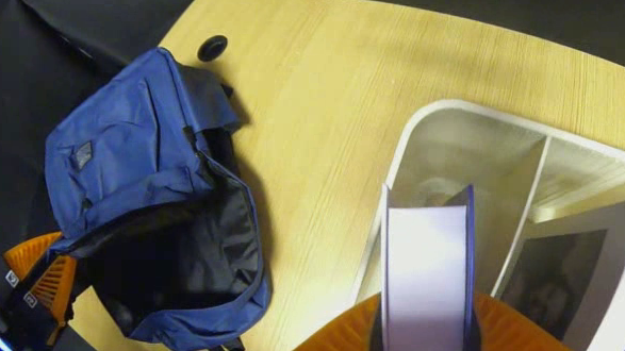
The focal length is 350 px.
[request] How much farther from the viewer is the surface at column 376, row 299 than the surface at column 443, row 260, in centimetres?
[reply] Close to 2.3 cm.
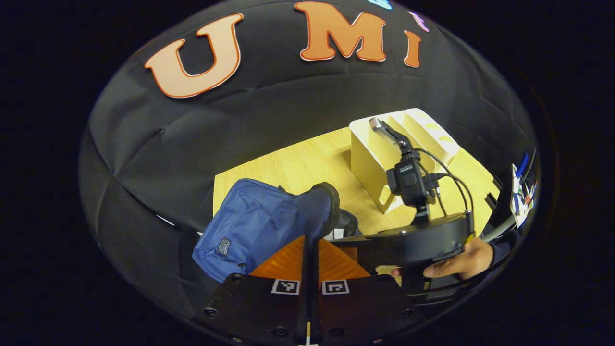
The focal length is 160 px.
[request] How much farther from the viewer is the wooden table at column 307, row 163 than the cream bookshelf at column 384, row 158, in centimetres?
[reply] Close to 15.7 cm.
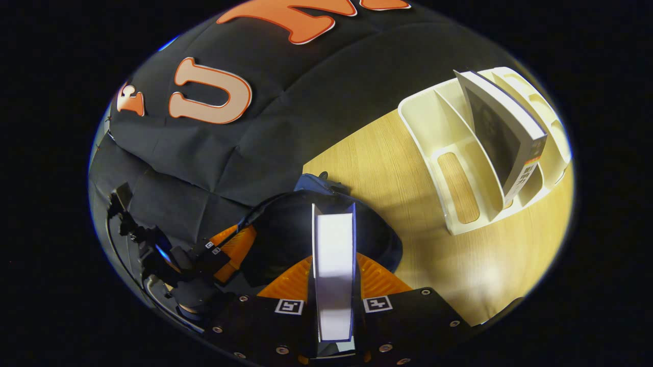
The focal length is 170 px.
[request] How much farther from the viewer is the wooden table at column 388, row 173 than the white slotted bookshelf at column 449, row 152, in centimetres?
[reply] Close to 12.7 cm.
